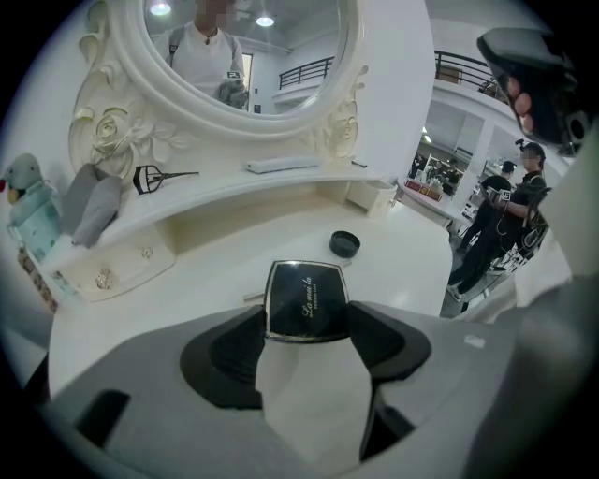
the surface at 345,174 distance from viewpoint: 11.9 in
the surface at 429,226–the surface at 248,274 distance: 21.0 in
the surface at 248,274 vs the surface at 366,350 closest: the surface at 366,350
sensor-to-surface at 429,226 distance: 14.9 in
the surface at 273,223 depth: 10.7 in
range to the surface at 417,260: 9.4 in
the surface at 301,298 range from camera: 3.6 in
